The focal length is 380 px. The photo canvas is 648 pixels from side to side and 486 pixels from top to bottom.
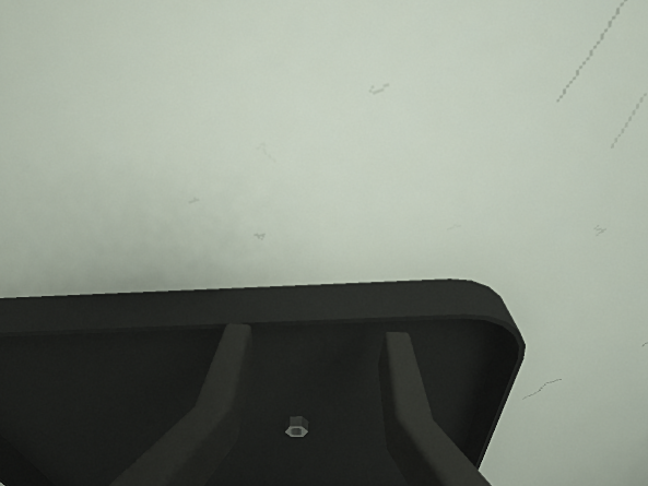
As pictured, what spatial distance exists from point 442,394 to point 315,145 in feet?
0.429

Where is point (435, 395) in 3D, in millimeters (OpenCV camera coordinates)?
(50, 69, 175)

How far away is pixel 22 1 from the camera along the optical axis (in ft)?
0.268

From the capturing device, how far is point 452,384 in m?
0.170

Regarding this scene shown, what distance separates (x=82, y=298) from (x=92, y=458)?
0.417 feet

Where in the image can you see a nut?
(296, 426)

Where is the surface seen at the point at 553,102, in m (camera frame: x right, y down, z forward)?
(0.060, -0.037, 0.097)

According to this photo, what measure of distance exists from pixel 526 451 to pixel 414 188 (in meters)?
0.186

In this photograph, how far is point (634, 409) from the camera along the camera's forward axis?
0.189 m

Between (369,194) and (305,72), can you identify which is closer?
(305,72)

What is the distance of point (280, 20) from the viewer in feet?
0.278

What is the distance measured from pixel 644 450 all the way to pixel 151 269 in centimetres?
27.0

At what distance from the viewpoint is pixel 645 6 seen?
84 mm

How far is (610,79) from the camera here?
94 mm

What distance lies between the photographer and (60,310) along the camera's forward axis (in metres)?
0.132

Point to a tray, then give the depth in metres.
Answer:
(144, 382), 0.167 metres

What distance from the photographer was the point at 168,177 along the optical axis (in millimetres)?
109
